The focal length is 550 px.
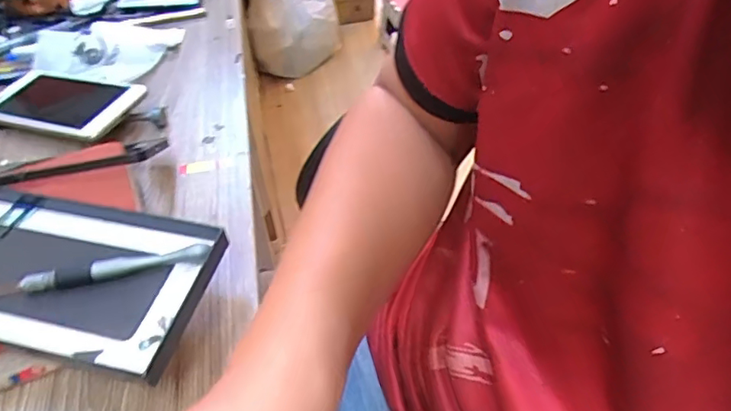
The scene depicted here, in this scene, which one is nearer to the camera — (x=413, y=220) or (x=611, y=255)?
(x=611, y=255)

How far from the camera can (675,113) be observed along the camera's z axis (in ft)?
0.68

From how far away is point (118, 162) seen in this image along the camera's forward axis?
1.307 feet

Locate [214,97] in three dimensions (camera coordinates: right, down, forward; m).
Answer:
(-0.147, -0.104, 0.531)

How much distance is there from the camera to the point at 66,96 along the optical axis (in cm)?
53.1

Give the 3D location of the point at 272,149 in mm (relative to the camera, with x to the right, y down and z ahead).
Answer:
(-297, -177, 1746)

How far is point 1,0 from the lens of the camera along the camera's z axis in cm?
63.8

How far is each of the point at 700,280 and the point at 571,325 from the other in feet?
0.26

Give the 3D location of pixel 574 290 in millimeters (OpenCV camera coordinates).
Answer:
(104, 43, 281)

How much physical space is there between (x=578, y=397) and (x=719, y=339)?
3.82 inches

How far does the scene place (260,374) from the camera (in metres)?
0.23

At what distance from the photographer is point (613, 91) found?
220 mm

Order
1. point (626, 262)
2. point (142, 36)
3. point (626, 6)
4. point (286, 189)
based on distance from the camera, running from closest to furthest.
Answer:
point (626, 6)
point (626, 262)
point (142, 36)
point (286, 189)

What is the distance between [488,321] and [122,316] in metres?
0.22

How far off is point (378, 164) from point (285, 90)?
1542 mm

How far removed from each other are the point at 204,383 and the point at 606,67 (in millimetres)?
274

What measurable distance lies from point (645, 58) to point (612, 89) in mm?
17

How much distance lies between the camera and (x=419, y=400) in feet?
1.32

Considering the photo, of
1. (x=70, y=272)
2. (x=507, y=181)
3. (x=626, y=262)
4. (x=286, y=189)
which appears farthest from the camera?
(x=286, y=189)

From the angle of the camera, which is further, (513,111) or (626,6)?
(513,111)

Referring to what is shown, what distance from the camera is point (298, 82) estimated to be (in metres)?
1.85

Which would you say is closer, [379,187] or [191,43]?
[379,187]

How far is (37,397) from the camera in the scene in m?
0.33
